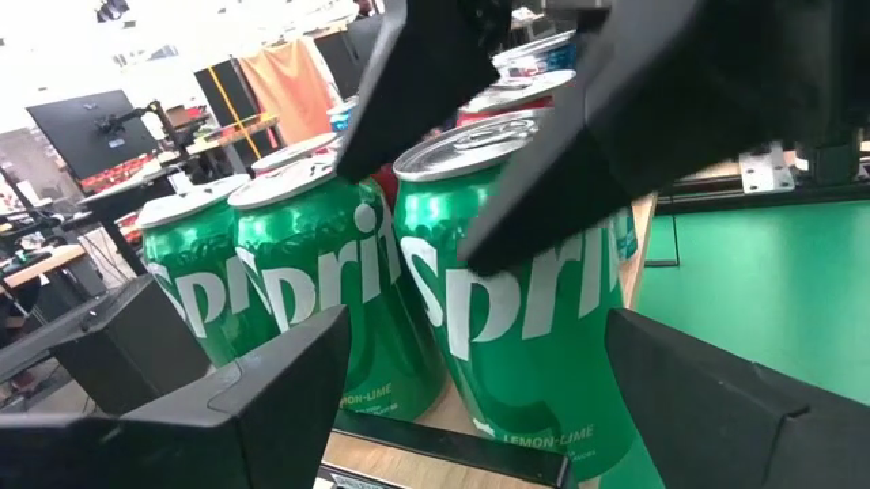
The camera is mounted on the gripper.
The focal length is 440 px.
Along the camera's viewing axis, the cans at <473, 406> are 15.9 centimeters out.
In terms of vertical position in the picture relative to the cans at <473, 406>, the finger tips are further up.
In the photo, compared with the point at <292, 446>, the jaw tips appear higher.
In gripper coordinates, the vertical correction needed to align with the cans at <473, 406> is 5.3 centimeters down.
